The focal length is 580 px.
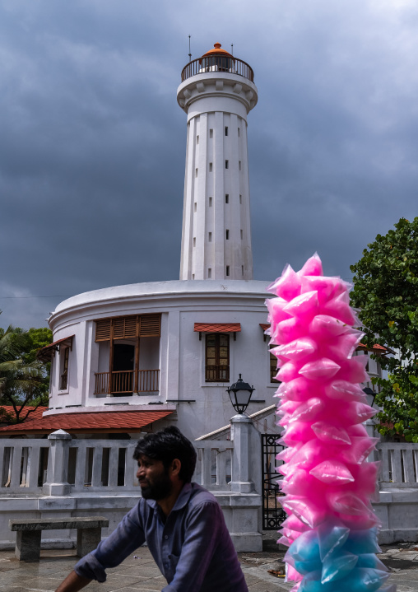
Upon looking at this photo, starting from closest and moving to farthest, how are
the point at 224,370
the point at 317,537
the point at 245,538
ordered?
the point at 317,537, the point at 245,538, the point at 224,370

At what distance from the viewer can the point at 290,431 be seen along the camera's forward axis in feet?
8.18

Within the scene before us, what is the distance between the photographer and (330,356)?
8.18 ft

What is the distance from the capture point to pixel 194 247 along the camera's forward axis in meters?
27.4

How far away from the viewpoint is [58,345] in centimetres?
2289

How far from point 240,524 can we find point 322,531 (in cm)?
756

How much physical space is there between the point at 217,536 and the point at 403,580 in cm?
564

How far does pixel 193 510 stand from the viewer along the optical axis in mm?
2635

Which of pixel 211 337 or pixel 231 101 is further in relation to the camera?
pixel 231 101

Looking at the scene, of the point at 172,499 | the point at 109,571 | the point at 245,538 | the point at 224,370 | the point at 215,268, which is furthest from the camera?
the point at 215,268

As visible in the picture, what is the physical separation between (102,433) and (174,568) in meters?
16.2

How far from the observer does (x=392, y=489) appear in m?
10.5

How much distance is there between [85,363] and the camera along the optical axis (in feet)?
68.1

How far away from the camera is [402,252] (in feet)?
41.1

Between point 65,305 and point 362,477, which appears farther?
point 65,305

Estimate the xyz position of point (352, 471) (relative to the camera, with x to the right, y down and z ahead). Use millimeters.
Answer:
(593, 724, 2412)

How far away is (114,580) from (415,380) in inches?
226

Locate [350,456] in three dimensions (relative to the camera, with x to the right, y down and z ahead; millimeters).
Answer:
(582, 658, 2393)

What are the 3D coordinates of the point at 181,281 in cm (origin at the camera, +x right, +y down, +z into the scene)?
(-95, -51, 2012)

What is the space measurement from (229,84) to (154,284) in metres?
12.7

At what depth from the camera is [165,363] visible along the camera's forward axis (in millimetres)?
19516

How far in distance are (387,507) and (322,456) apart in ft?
28.8

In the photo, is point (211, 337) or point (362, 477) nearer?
point (362, 477)
